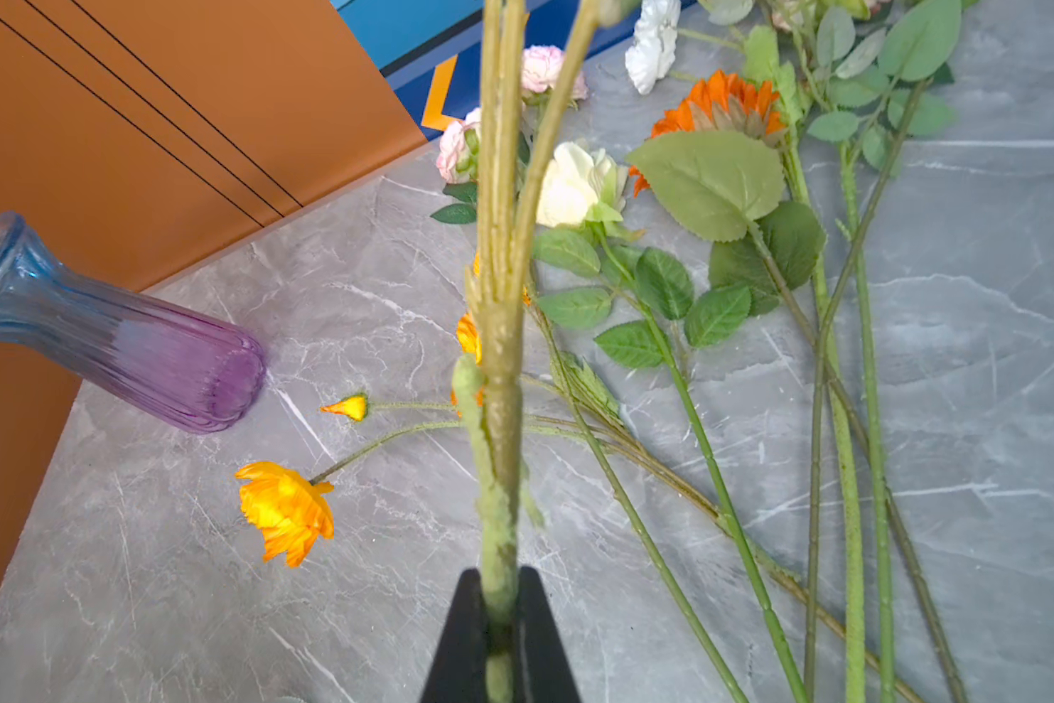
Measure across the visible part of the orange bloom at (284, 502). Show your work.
Physical size ~ 4.8 cm
Opposite edges: (284, 468), (285, 562)
Apparent size = sqrt((285 - 284)**2 + (562 - 468)**2) = 94 px
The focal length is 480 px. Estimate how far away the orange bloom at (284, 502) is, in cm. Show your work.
Depth = focal length * physical size / apparent size = 480 * 4.8 / 94 = 24.5 cm
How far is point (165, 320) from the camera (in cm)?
42.2
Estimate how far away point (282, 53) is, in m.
0.490
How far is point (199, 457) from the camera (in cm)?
48.7
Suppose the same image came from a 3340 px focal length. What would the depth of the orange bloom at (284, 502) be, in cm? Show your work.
Depth = focal length * physical size / apparent size = 3340 * 4.8 / 94 = 170.6 cm
